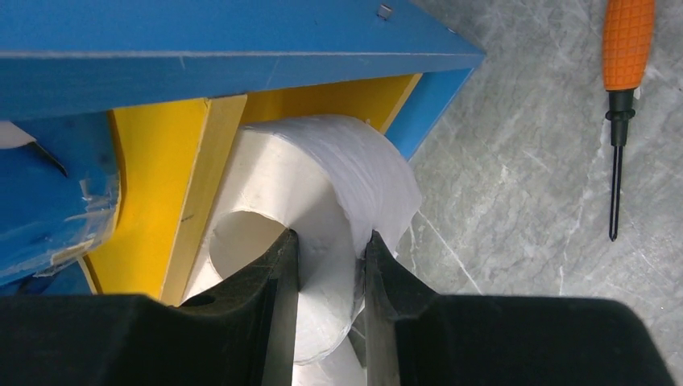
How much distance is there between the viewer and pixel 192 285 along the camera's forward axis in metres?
0.157

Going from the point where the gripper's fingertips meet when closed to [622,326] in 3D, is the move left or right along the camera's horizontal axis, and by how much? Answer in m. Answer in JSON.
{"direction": "right", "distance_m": 0.031}

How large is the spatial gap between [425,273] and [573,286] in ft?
0.470

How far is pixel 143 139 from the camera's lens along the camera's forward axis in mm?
106

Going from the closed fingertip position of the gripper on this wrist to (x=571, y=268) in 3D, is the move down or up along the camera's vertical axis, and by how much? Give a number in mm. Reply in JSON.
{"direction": "down", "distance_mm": 50}

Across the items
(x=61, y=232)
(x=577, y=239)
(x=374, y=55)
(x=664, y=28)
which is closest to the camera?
(x=61, y=232)

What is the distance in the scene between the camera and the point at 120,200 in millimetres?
125

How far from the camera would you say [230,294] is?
0.255 feet

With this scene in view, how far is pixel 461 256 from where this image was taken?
1.200ft

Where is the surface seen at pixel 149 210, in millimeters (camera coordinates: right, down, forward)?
(-68, 6, 119)

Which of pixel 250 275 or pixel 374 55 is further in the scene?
pixel 374 55

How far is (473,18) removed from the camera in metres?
0.292

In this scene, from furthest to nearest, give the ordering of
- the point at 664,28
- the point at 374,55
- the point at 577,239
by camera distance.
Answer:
1. the point at 577,239
2. the point at 664,28
3. the point at 374,55

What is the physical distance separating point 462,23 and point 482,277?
0.802ft

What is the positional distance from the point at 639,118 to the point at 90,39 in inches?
12.78

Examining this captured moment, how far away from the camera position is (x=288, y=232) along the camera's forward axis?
132 millimetres

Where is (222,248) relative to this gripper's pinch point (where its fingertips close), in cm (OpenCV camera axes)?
(-4.9, 0.6, 0.4)

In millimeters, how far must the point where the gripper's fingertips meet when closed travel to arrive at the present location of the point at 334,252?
22

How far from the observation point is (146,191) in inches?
4.54

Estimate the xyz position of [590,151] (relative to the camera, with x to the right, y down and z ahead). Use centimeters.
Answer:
(19.4, -3.2, 27.7)

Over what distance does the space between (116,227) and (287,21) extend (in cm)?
10.3

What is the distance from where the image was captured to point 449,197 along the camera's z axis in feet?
1.160

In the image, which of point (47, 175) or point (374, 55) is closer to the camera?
point (47, 175)

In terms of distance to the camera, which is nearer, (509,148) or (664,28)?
(664,28)

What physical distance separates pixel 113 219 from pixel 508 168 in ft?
0.982

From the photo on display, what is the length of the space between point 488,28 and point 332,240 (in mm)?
254

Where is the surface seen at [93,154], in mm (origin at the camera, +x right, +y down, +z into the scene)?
(-78, -11, 106)
